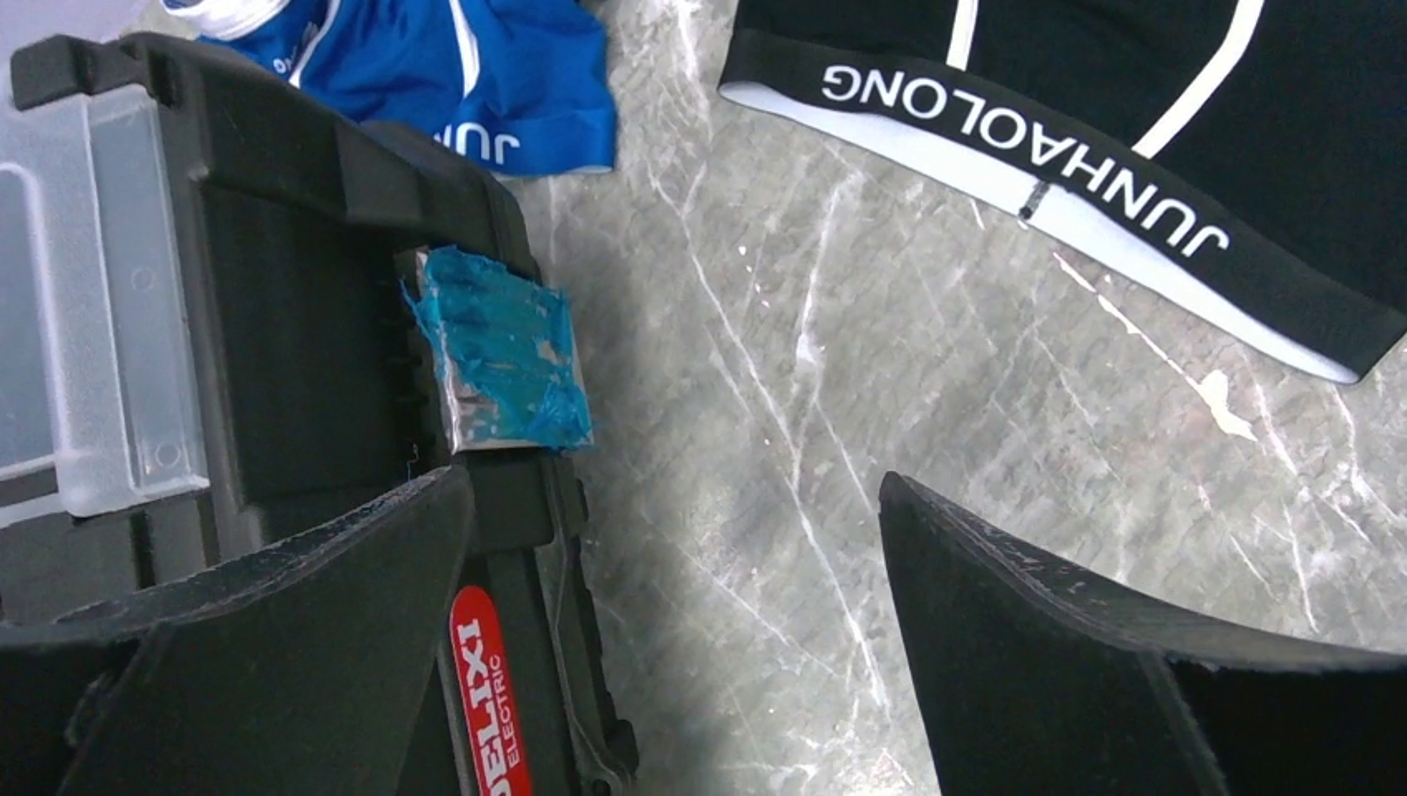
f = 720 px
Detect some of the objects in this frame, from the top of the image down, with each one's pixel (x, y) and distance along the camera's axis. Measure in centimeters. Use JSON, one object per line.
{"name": "black boxer briefs", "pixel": [1243, 163], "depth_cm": 30.9}
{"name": "black plastic toolbox", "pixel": [297, 228], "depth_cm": 19.3}

